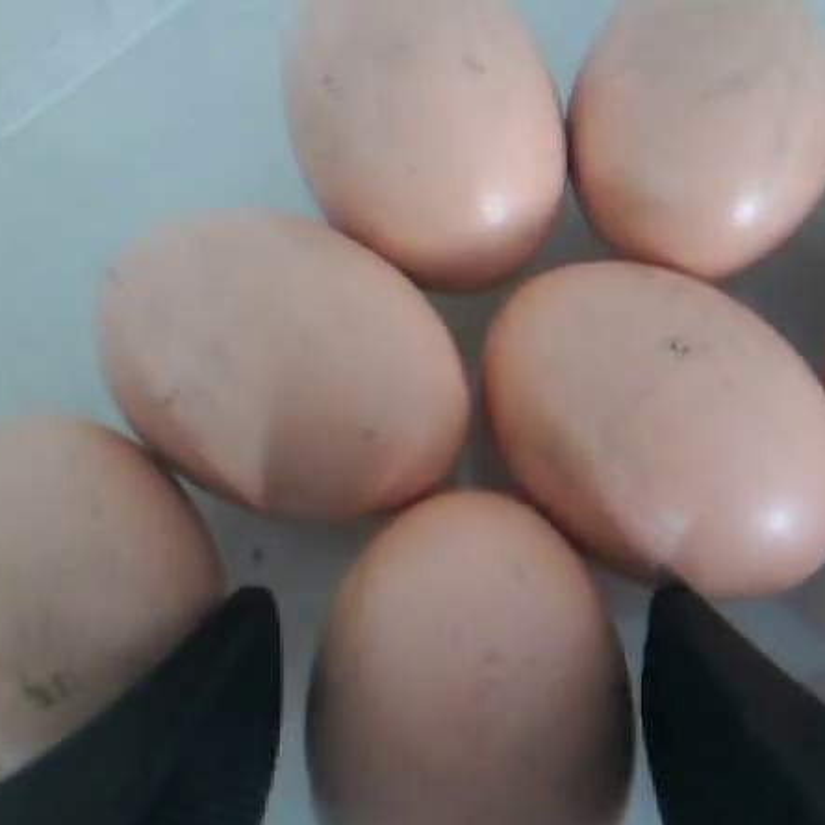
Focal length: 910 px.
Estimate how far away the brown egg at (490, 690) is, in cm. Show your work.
Real size ≈ 3.6 cm
Edges: (312, 690), (629, 690)
Apparent size = 629 - 312 = 317 px
Distance = focal length · real size / apparent size = 910 · 3.6 / 317 = 10.3 cm
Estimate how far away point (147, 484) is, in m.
0.11
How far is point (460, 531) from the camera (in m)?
0.11
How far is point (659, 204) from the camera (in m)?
0.13
